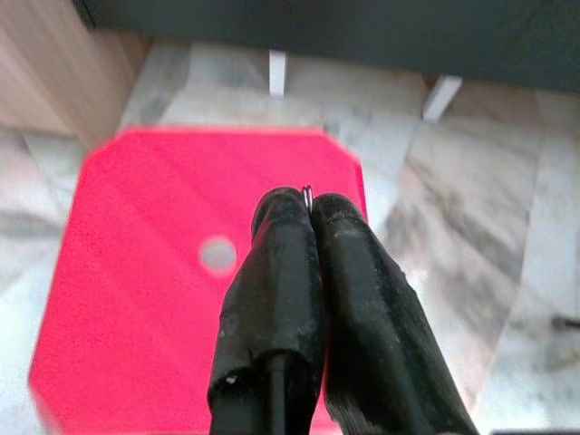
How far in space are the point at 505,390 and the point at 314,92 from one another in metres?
0.80

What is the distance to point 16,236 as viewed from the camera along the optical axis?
0.77 meters

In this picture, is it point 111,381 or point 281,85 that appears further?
point 281,85

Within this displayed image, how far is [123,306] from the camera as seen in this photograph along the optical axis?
286 millimetres

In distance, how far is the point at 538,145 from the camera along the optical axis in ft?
3.12

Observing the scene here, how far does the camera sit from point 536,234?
2.768ft

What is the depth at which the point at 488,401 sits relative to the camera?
27.05 inches

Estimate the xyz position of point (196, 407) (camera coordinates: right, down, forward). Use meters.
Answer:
(-0.066, 0.139, 0.262)

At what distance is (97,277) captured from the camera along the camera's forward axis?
295 mm

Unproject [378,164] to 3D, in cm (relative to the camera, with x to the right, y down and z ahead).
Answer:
(22.0, -12.2, 89.2)

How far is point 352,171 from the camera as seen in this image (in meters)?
0.35

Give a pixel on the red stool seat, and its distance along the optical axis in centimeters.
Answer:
(162,272), 29.9 centimeters

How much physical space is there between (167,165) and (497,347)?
73.1cm

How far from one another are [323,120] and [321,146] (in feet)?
1.99

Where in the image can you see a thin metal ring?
[307, 194]

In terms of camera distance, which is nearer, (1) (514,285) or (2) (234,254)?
(2) (234,254)

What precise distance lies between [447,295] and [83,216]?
70.2 centimetres

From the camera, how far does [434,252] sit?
2.646 ft

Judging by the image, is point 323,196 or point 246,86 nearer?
point 323,196
